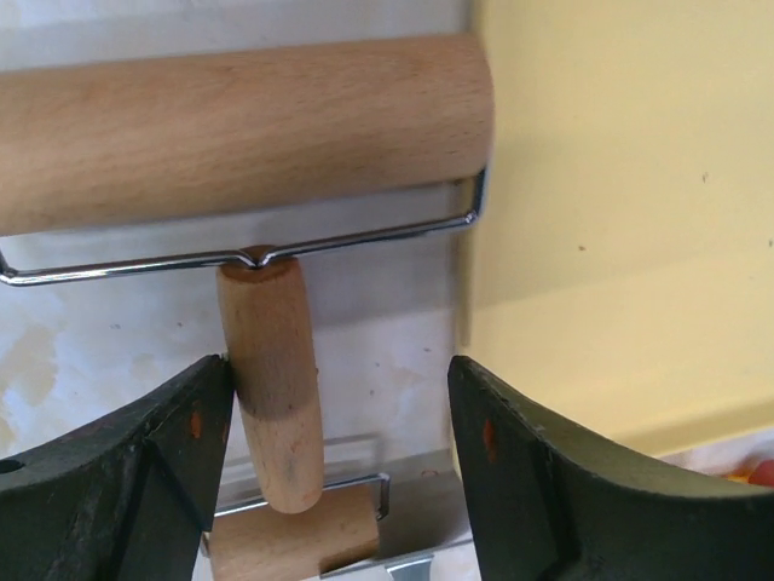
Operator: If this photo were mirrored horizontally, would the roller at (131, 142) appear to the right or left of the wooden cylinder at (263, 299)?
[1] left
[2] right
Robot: [2]
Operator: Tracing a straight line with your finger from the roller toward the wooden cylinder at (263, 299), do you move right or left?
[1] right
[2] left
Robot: [1]
